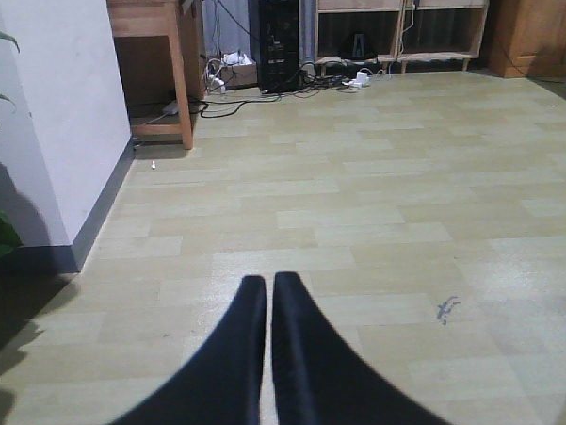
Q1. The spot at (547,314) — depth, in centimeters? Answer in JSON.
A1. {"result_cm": 136.3}

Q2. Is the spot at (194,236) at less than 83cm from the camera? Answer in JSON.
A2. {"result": false}

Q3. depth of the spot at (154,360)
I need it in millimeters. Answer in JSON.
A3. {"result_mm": 1240}

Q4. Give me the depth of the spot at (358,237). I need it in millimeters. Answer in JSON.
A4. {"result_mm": 1690}

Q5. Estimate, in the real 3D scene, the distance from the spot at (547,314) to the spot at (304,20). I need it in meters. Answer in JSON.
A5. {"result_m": 2.623}

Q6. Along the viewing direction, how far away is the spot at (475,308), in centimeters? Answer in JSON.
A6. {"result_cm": 138.5}

